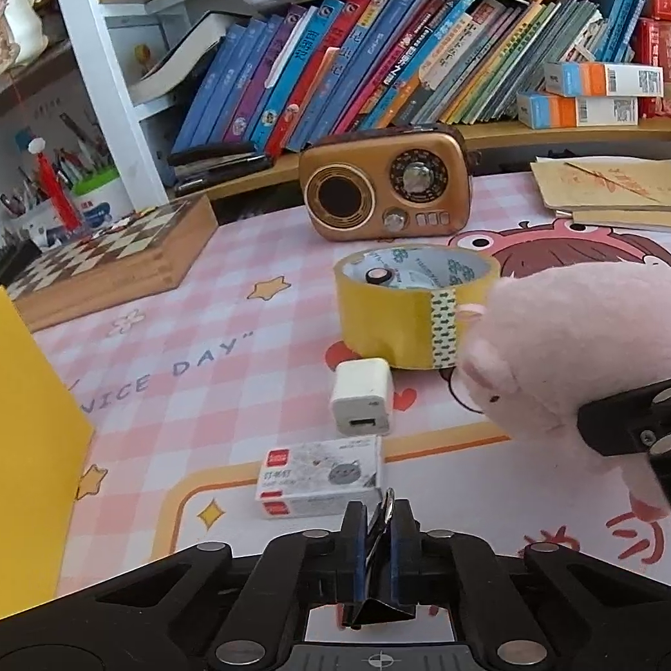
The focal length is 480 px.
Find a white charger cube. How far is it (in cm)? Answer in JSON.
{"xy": [360, 396], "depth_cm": 22.1}
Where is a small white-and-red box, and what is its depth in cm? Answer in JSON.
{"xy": [319, 477], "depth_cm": 20.4}
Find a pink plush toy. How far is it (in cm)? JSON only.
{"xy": [588, 350], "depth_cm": 13.5}
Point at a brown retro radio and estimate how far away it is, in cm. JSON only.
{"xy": [384, 183], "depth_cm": 35.7}
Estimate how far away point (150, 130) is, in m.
0.472
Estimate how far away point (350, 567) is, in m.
0.098
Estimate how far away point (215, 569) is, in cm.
8.4
